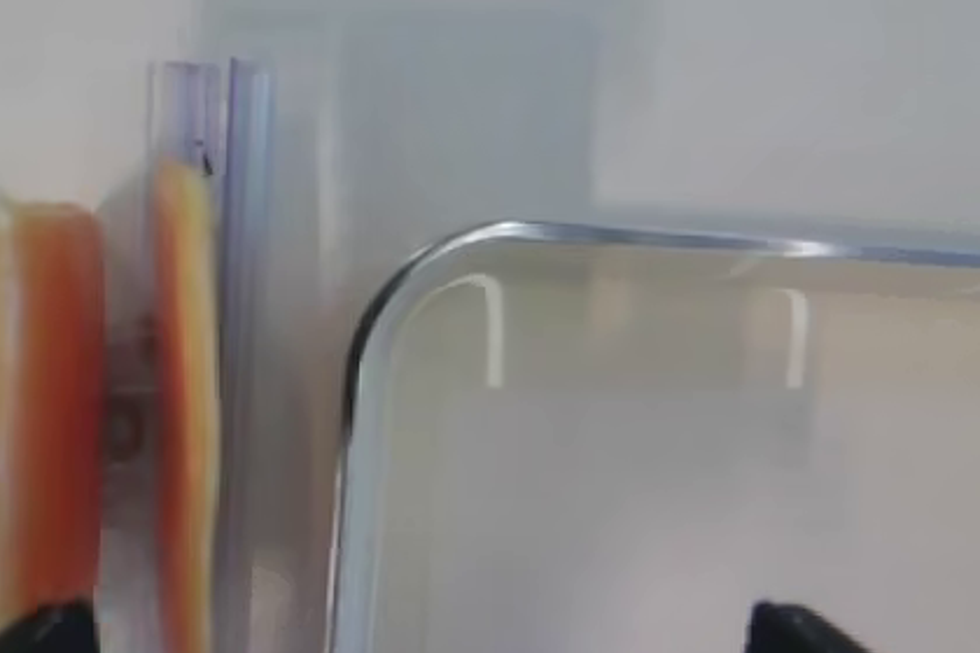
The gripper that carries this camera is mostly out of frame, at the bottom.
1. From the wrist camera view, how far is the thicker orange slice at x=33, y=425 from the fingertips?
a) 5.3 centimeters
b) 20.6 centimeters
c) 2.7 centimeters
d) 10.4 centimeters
a)
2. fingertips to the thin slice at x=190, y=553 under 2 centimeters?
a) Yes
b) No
b)
